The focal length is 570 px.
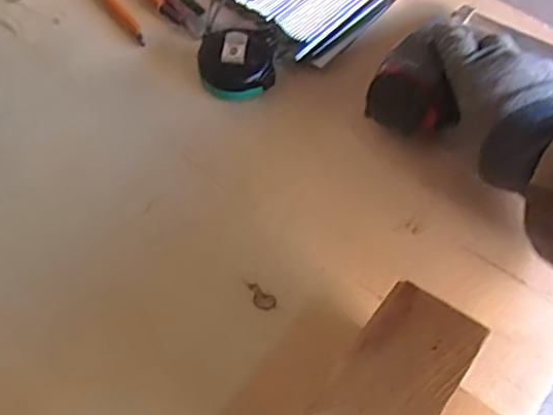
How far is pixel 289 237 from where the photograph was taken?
460 millimetres

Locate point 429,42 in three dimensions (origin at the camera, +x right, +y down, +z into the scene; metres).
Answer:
(0.121, -0.130, 0.477)

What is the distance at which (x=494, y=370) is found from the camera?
417mm

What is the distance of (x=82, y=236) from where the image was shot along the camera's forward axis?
1.509 ft

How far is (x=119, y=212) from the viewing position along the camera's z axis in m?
0.472

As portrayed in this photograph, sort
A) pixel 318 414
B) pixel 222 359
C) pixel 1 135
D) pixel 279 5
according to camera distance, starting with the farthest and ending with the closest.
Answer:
pixel 279 5, pixel 1 135, pixel 222 359, pixel 318 414

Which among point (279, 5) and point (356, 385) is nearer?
point (356, 385)

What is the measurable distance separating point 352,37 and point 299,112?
0.345 ft

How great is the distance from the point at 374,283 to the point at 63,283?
24.3 cm

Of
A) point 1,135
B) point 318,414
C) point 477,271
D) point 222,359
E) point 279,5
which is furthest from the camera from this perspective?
point 279,5

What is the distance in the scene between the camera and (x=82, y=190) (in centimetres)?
48.2

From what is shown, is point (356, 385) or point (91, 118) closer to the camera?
point (356, 385)

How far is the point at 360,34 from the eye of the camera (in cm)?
57.2

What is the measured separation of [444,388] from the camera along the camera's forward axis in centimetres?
30.5

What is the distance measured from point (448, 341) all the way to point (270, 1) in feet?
1.241

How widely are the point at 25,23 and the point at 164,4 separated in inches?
5.46

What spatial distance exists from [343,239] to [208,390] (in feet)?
0.522

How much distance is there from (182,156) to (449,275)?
24.4cm

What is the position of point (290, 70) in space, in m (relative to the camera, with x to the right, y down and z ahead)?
(0.012, -0.126, 0.548)

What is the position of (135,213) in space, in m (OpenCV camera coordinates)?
(-0.117, 0.005, 0.471)

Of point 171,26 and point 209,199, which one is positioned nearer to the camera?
point 209,199

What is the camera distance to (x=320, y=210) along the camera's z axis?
18.53 inches

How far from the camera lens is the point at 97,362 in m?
0.407
